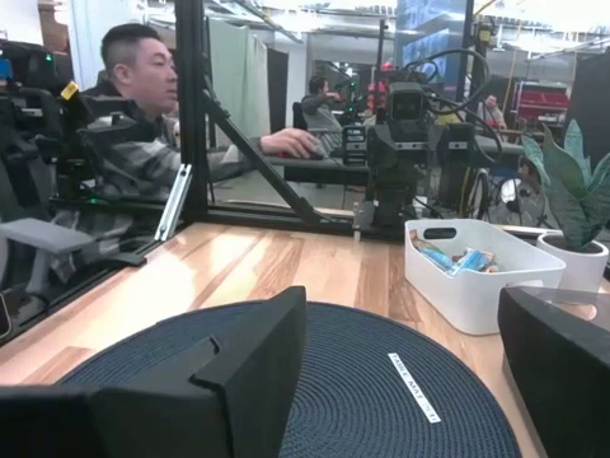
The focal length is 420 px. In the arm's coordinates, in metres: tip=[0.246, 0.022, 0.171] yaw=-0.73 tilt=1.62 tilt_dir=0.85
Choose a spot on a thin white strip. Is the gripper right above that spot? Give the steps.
Thin white strip: pixel (404, 374)
Where the gripper would land: below the image
Offset right in the image ≈ 0.051 m
Offset up in the image ≈ 0.234 m
Image right, in the arm's axes = (cos(yaw), sin(yaw)) = (cos(-0.73), sin(-0.73)) = (0.745, -0.667)
Image up, in the arm's axes = (-sin(yaw), cos(yaw)) = (0.667, 0.745)
Move = offset right * image right + offset up * image up = 0.051 * (0.745, -0.667) + 0.234 * (0.667, 0.745) = (0.194, 0.140) m
Goal = tip + move = (0.246, 0.022) + (0.194, 0.140) = (0.440, 0.162) m
Distance to move = sqrt(0.194^2 + 0.140^2) = 0.239 m
Lined up (within 0.02 m)? 0.239 >= 0.02, so no
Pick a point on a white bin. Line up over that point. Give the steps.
White bin: pixel (463, 294)
Where the gripper would land: below the image
Offset right in the image ≈ 0.121 m
Offset up in the image ≈ 0.335 m
Image right, in the arm's axes = (cos(yaw), sin(yaw)) = (cos(-0.73), sin(-0.73)) = (0.745, -0.667)
Image up, in the arm's axes = (-sin(yaw), cos(yaw)) = (0.667, 0.745)
Move = offset right * image right + offset up * image up = 0.121 * (0.745, -0.667) + 0.335 * (0.667, 0.745) = (0.314, 0.169) m
Goal = tip + move = (0.246, 0.022) + (0.314, 0.169) = (0.560, 0.191) m
Distance to move = sqrt(0.314^2 + 0.169^2) = 0.357 m
Lined up before moving (within 0.02 m)? 0.357 >= 0.02, so no
